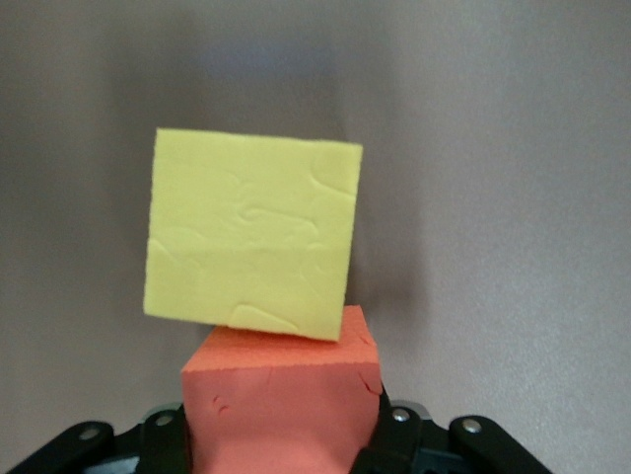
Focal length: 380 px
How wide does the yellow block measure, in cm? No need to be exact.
Around 6 centimetres
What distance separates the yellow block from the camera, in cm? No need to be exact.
Around 11 centimetres
